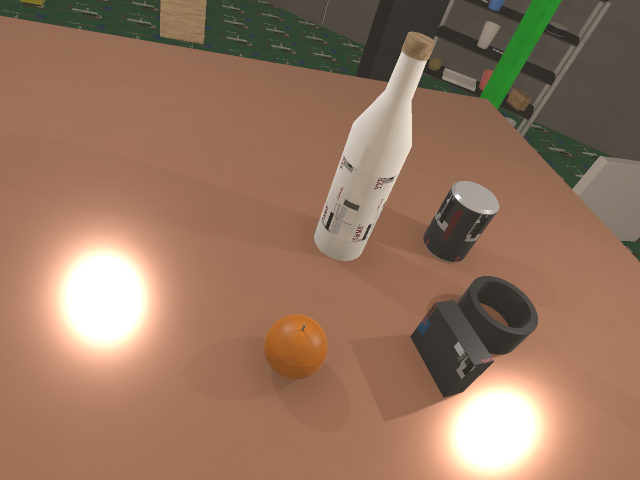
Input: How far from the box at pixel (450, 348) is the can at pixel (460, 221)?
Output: Best guess: 21.0cm.
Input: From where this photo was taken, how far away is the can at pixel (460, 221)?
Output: Maybe 61.9cm.
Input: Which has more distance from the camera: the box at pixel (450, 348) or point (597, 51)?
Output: Point (597, 51), I'd say.
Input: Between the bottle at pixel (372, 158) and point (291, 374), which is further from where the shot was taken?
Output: Farther: the bottle at pixel (372, 158)
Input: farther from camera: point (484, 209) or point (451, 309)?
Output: The more distant is point (484, 209).
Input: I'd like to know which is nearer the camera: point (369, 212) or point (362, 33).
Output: Point (369, 212) is closest.
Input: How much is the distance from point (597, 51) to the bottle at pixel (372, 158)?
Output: They're about 311.3cm apart.
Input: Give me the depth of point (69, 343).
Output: It's 43.1cm away.
